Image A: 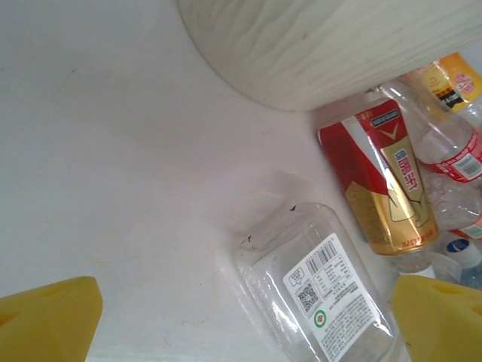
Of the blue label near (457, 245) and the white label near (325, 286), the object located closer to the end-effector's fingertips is the white label.
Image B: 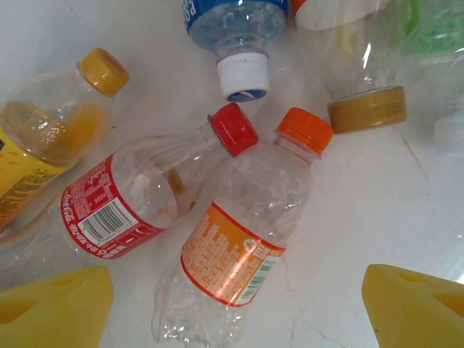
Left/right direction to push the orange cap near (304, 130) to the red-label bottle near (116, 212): left.
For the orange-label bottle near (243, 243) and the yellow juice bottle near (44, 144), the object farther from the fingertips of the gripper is the yellow juice bottle.
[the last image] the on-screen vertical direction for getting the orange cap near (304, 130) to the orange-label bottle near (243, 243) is down
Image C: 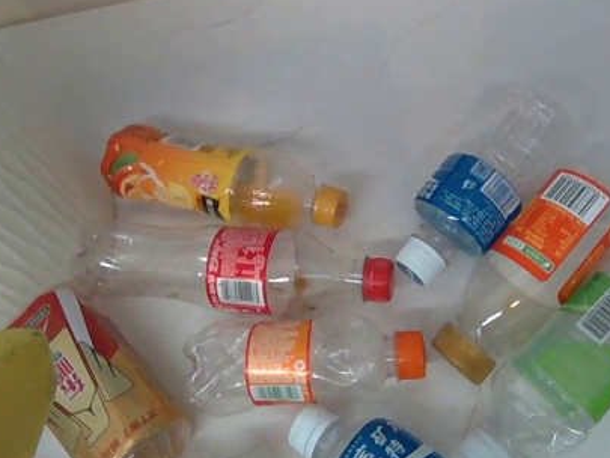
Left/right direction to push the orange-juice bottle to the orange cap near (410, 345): right.
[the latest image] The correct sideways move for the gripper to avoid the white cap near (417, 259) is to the left.
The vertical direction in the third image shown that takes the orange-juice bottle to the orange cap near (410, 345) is down.
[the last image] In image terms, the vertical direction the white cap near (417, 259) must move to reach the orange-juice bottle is up.
